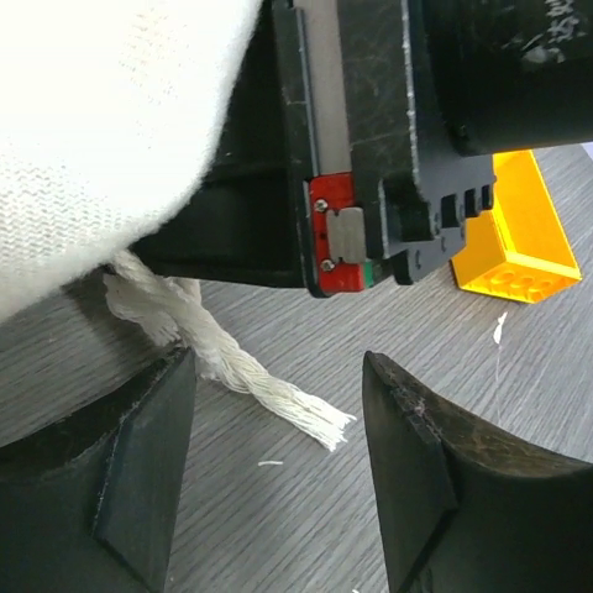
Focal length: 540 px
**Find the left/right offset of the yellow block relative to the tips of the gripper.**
Right by 11.5 centimetres.

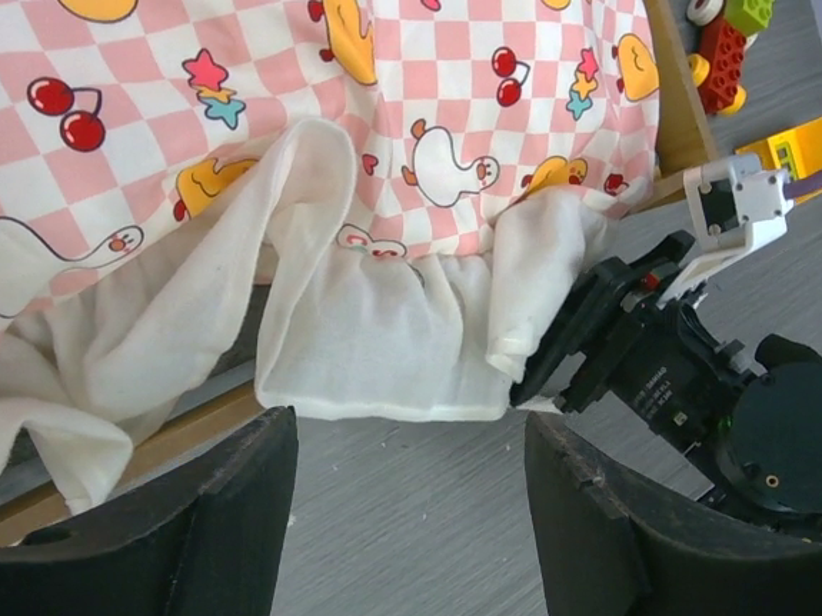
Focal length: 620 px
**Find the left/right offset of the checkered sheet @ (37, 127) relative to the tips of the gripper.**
Left by 11.1 centimetres.

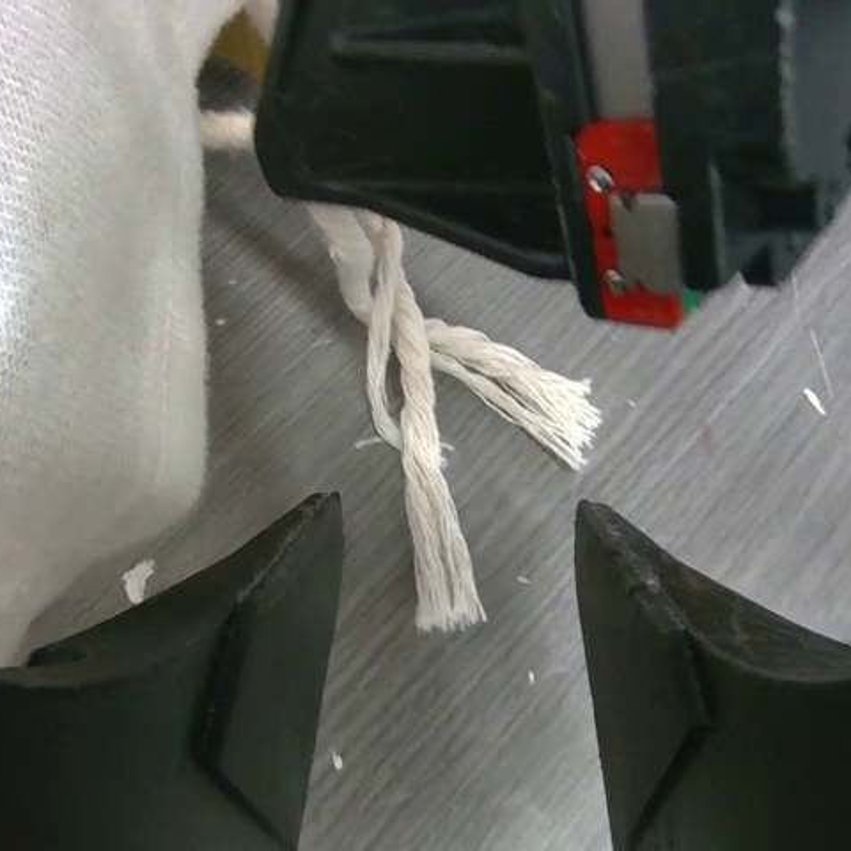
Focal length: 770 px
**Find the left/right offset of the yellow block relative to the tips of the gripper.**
Left by 5.9 centimetres.

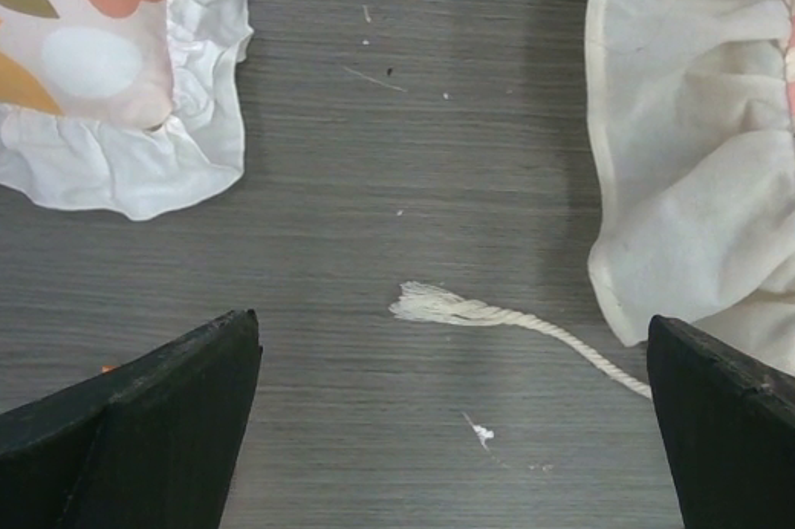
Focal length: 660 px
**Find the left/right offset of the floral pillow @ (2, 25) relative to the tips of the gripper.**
Left by 20.3 centimetres.

